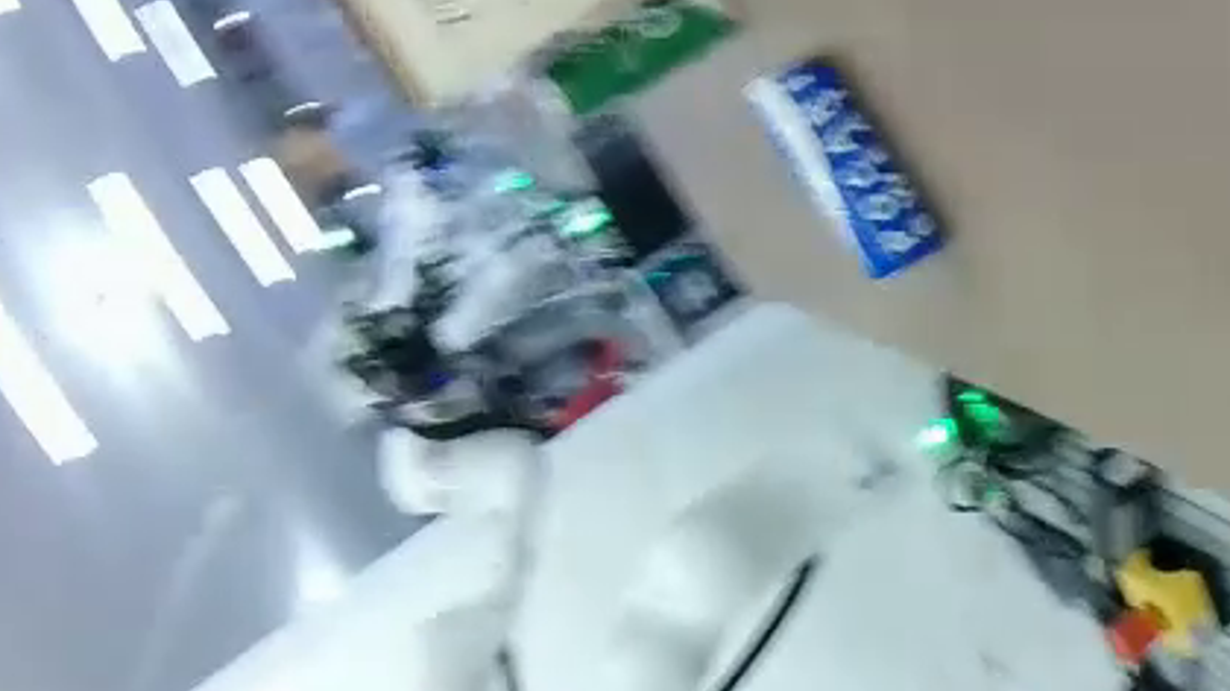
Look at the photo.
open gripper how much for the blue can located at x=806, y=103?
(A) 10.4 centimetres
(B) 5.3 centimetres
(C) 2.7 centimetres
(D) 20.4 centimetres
(B) 5.3 centimetres
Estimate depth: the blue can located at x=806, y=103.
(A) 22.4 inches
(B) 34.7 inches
(A) 22.4 inches
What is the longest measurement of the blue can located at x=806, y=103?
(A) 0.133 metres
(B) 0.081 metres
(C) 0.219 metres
(A) 0.133 metres
